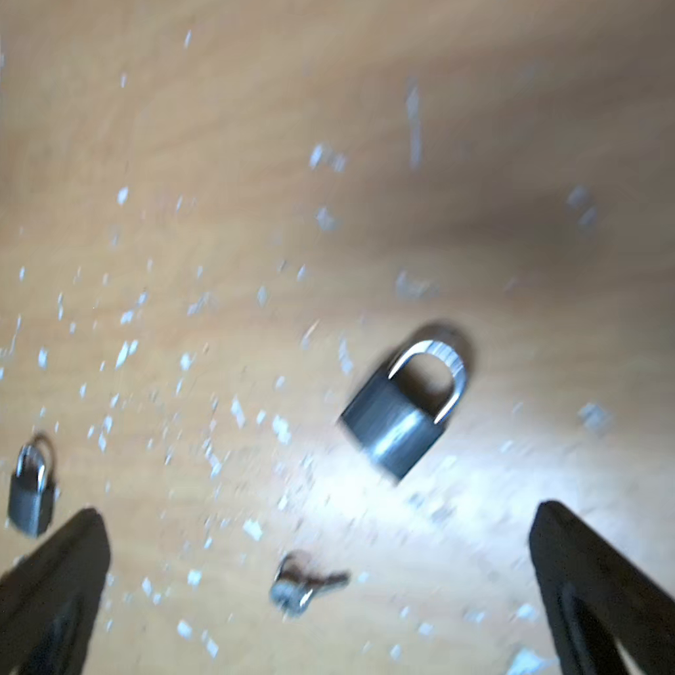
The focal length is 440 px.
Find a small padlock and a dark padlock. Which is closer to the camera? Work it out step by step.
Small padlock: at (33, 485), depth ≈ 27.3 cm
Dark padlock: at (388, 422), depth ≈ 16.3 cm
Compare the depths: 16.3 < 27.3
Closer to the camera: dark padlock
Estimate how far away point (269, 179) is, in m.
0.196
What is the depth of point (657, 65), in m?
0.133
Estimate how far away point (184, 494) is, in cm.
22.6
